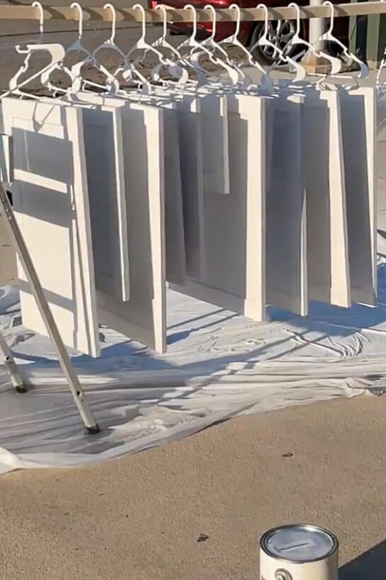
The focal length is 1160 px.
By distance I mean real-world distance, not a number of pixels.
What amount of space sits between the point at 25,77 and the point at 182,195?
7148 millimetres

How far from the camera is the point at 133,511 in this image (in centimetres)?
360

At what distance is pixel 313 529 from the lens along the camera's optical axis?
297 centimetres

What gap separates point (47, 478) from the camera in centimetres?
381

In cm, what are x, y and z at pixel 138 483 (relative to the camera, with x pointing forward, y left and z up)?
(377, 18, -63)

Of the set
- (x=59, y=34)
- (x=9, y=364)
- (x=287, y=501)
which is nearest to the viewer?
(x=287, y=501)

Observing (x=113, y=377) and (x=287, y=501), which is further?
(x=113, y=377)

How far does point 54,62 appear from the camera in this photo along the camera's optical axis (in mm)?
3867

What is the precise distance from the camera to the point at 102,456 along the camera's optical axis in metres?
3.92

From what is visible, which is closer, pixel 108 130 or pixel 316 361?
pixel 108 130

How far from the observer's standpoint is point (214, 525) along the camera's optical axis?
3510 millimetres

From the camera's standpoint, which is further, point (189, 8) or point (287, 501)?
point (189, 8)

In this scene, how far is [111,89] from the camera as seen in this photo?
4129 mm

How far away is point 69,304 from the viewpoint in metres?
4.01

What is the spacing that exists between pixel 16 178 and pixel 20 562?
4.37 feet

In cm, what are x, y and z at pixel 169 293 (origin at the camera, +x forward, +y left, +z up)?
(554, 11, -2)

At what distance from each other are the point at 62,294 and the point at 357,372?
131cm

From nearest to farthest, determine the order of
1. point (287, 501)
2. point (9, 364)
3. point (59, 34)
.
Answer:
point (287, 501), point (9, 364), point (59, 34)

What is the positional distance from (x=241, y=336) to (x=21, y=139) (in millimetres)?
1499

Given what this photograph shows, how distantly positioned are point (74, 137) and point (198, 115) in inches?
20.7

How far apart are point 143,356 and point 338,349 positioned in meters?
0.81

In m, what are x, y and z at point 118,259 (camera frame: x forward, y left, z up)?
(4.00, 0.25, 0.11)

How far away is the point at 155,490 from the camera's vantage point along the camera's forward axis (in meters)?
3.73
